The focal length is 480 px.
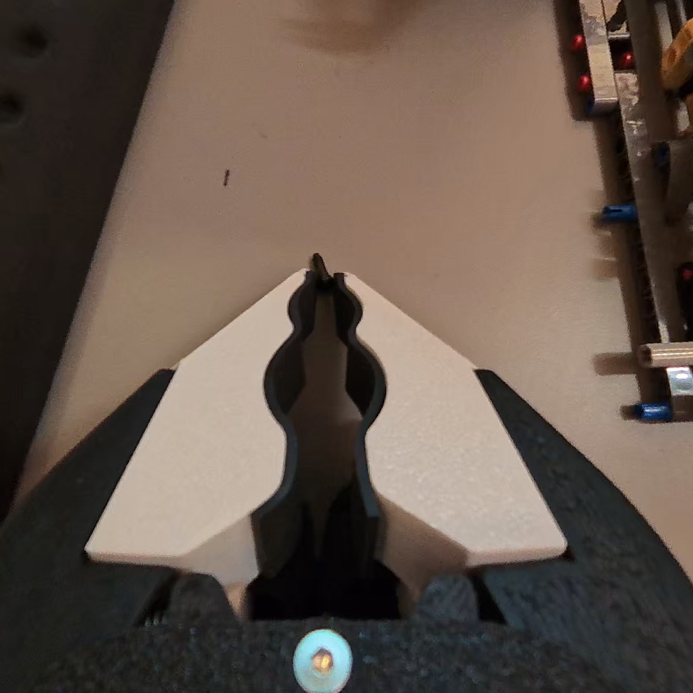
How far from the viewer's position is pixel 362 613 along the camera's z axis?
0.139m

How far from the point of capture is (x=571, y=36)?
0.175 meters

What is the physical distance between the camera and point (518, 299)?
158 millimetres

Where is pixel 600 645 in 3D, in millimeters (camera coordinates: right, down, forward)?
(28, 33, 57)

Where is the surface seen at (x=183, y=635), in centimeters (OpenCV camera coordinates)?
(-1.8, 3.1, 5.3)

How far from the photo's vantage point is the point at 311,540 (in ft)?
0.465

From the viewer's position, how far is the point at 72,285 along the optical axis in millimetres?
140

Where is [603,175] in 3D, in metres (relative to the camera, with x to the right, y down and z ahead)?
(0.088, -0.059, 0.167)

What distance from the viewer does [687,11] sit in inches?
6.64

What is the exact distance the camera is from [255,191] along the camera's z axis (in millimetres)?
156

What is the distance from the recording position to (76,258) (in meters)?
0.140

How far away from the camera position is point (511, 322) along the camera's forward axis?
0.514 ft
